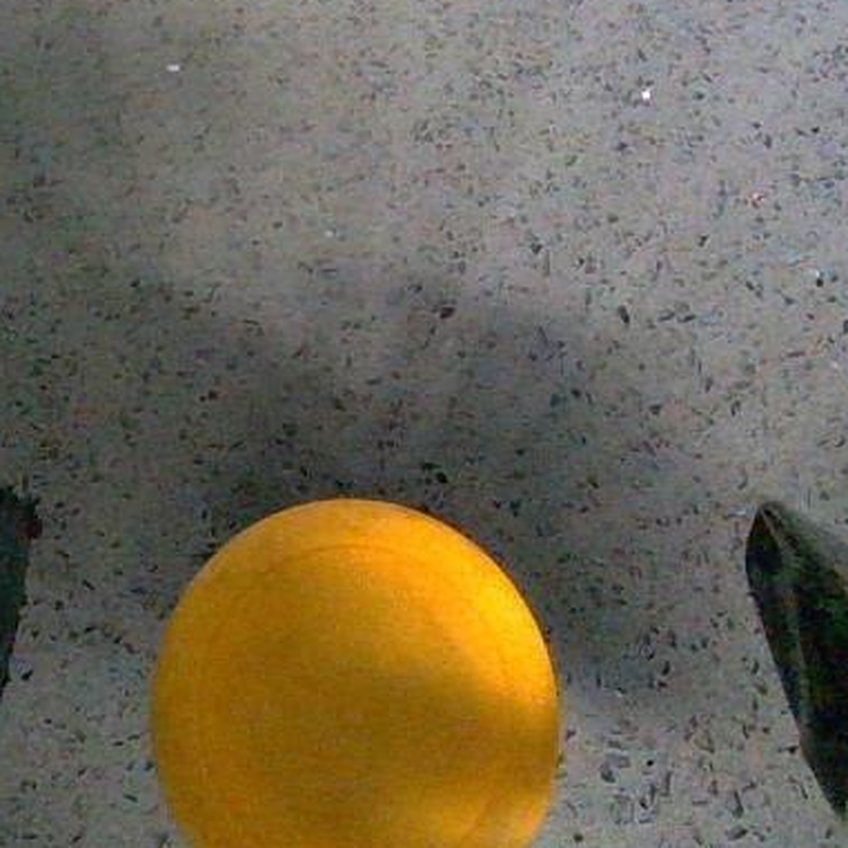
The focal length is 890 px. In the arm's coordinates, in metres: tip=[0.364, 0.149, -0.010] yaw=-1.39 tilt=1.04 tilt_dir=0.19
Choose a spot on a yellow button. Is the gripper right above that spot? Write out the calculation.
Yellow button: at (355, 679)
Going straight down, the gripper lands at: (377, 522)
Error right in the picture ≈ -0.004 m
Error up in the picture ≈ -0.020 m
Picture right, in the arm's axes = (cos(yaw), sin(yaw)) = (cos(-1.39), sin(-1.39)) = (0.180, -0.984)
Picture up, in the arm's axes = (-sin(yaw), cos(yaw)) = (0.984, 0.180)
Move = error right × picture right + error up × picture up = -0.004 × (0.180, -0.984) + (-0.020) × (0.984, 0.180) = (-0.020, 0.000) m
New position = tip + move = (0.364, 0.149) + (-0.020, 0.000) = (0.344, 0.149) m
Length of the move = √((-0.020)² + 0.000²) = 0.02000 m
Lined up (within 0.02 m)? 0.02000 ≥ 0.02, so no
